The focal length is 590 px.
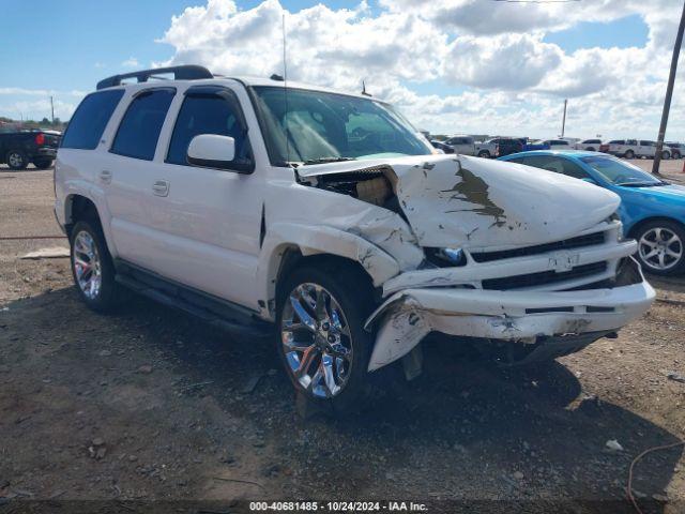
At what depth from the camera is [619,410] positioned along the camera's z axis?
3.76m

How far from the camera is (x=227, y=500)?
9.29 ft

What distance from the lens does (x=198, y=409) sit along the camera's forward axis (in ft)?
12.2

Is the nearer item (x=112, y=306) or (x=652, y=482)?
(x=652, y=482)

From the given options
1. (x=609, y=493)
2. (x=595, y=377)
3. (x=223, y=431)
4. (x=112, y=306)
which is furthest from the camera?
(x=112, y=306)

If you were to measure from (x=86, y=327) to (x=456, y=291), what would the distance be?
3.72m

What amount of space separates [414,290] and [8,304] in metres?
4.72

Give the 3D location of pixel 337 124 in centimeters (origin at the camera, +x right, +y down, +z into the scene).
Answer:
(-3, -94, 424)

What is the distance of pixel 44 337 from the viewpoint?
4988mm

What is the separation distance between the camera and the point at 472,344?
10.3 feet

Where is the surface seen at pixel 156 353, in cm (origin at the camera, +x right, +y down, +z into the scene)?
(-145, 76, 466)

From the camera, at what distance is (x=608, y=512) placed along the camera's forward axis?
2762 millimetres

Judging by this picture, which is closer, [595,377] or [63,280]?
[595,377]

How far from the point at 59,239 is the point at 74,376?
5420mm

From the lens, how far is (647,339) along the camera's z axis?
199 inches

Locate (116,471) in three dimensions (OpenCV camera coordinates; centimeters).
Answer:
(-117, 111, 308)

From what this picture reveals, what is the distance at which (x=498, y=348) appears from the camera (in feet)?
10.1

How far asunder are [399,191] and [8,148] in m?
22.9

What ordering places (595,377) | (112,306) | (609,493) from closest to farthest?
(609,493)
(595,377)
(112,306)

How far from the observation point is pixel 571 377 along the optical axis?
4.22 meters

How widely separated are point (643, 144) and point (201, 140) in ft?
173

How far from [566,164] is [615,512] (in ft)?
19.7

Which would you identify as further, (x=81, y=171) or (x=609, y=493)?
(x=81, y=171)
